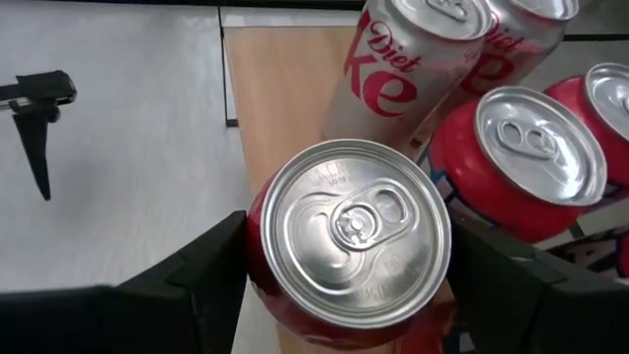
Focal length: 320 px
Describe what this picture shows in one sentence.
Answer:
A black gripper is around a red drink can, with other red cans and silver Diet Coke cans nearby and a pale grey surface to the left.
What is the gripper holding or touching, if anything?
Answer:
A red drink can
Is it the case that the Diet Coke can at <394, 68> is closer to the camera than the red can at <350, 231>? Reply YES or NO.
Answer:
NO
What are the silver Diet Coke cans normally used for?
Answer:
Holding a soft drink
